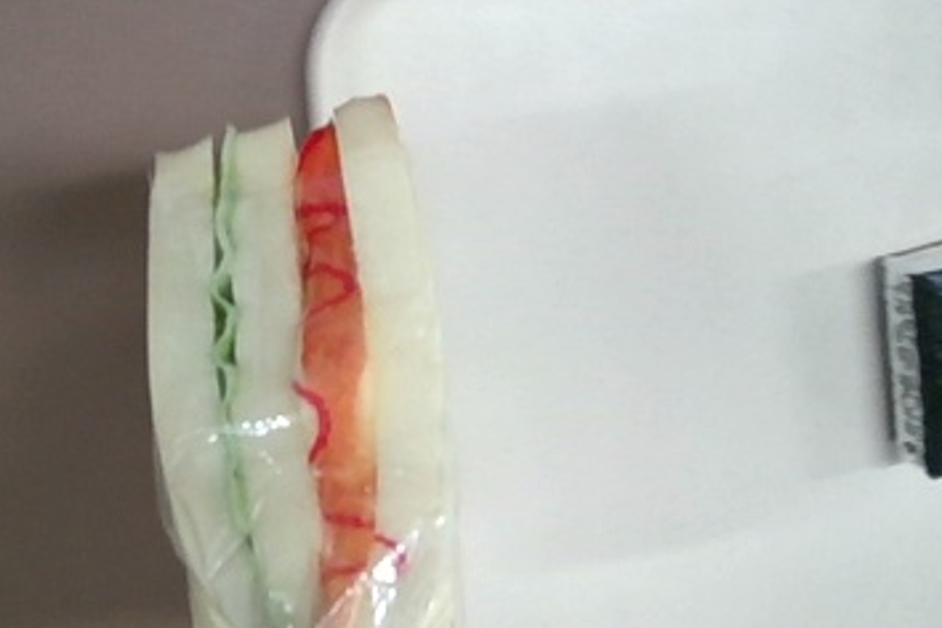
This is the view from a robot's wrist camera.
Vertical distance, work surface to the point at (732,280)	0 cm
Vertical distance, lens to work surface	32 cm
